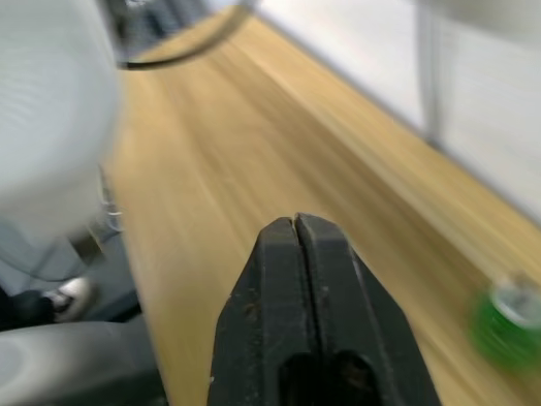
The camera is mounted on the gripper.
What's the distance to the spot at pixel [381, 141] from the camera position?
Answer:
around 35.7 centimetres
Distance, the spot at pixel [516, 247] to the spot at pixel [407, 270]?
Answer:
around 7.1 centimetres
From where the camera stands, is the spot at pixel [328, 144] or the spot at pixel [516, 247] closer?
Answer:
the spot at pixel [516, 247]
